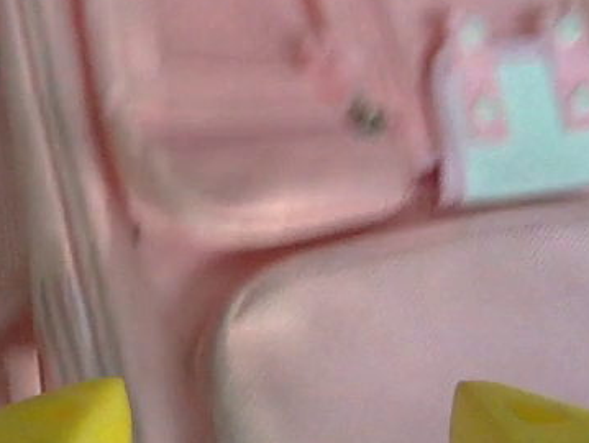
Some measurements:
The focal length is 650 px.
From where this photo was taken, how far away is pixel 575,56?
29.4 centimeters

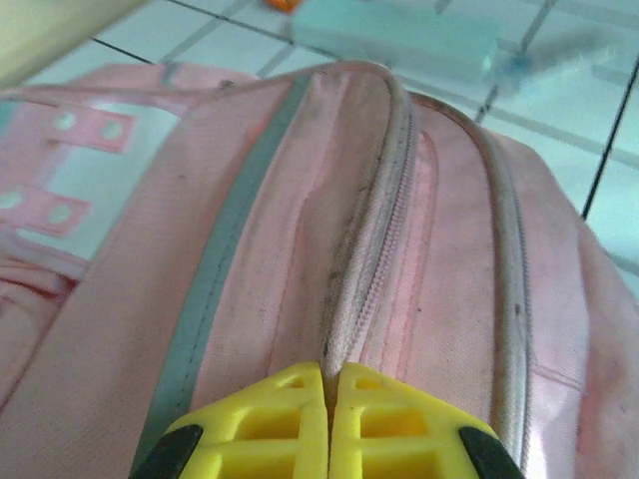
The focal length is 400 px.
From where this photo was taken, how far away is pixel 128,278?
16.6 centimeters

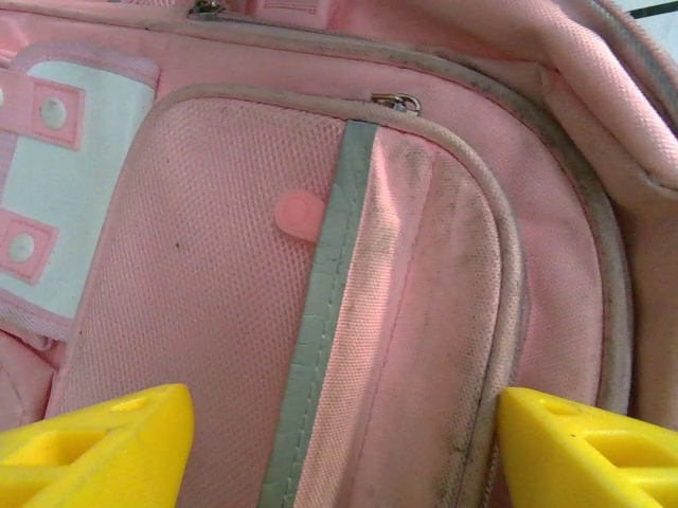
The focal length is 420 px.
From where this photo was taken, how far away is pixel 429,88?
12.7 centimeters

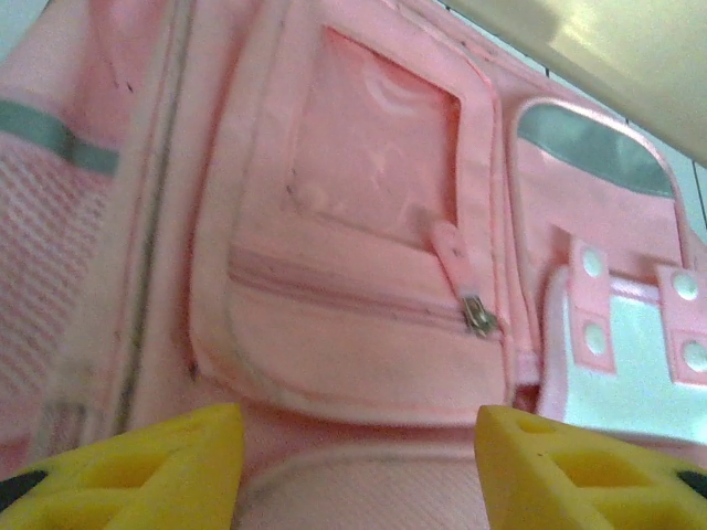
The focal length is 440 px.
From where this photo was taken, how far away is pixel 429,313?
14.1 centimeters

